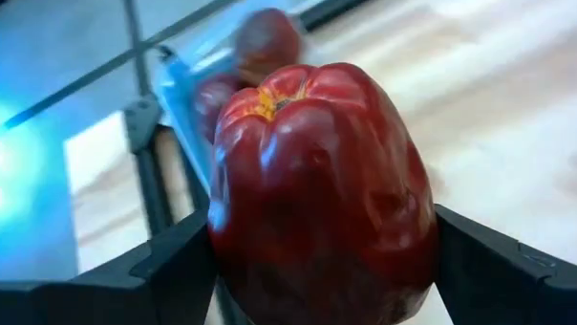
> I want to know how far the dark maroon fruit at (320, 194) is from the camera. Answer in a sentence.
The depth is 72 millimeters.
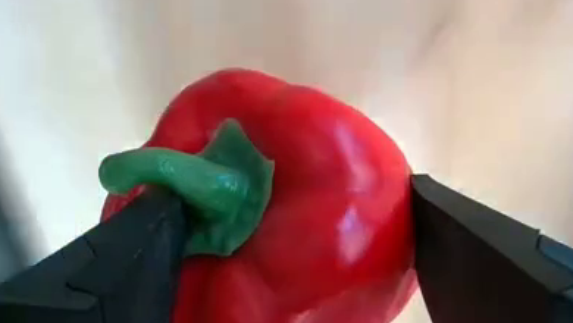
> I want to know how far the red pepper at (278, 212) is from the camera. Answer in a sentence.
The depth is 91 millimeters.
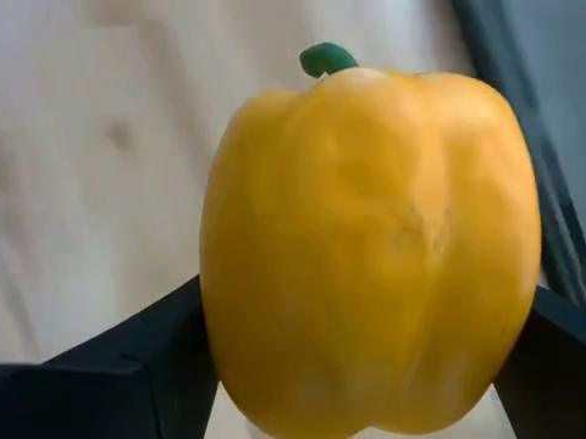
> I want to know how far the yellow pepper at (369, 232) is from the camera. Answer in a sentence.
The depth is 68 millimeters.
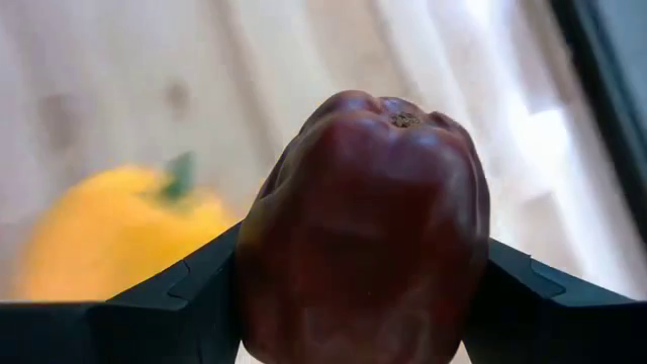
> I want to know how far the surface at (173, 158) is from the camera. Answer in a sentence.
The depth is 198 millimeters.
